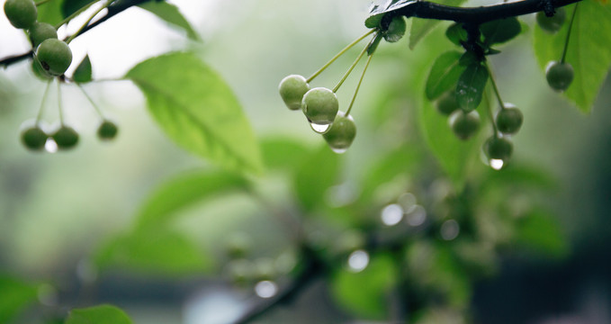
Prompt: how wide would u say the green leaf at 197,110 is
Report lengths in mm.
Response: ~23 millimeters

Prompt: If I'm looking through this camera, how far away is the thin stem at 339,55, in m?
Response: ~0.183 meters

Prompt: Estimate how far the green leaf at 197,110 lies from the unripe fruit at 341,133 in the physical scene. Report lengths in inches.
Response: ~2.4 inches

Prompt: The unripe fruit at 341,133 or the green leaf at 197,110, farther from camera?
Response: the green leaf

